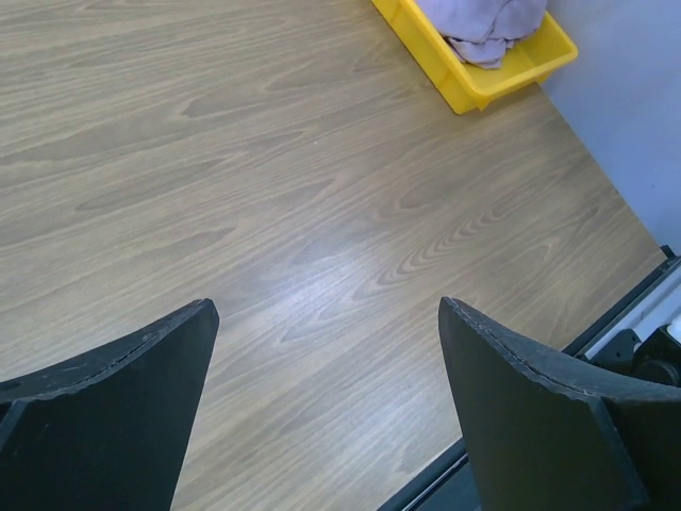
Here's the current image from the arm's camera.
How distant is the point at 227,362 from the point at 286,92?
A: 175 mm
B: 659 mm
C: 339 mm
C
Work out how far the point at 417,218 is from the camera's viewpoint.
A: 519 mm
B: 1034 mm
A
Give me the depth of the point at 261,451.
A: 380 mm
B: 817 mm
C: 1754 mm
A
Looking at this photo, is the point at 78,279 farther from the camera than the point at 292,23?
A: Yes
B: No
B
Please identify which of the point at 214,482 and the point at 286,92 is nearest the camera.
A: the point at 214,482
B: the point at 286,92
A
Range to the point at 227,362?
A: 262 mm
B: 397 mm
B
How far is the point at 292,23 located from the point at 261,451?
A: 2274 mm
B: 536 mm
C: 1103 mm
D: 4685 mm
B
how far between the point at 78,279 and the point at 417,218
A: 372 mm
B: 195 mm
A
